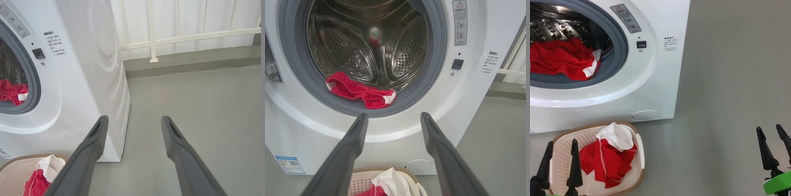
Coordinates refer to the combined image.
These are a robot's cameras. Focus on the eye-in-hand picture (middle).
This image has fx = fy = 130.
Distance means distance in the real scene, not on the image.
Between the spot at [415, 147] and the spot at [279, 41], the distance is 410 mm.
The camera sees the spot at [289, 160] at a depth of 397 mm.
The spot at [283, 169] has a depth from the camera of 419 mm.
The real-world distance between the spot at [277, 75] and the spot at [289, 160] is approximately 290 mm.
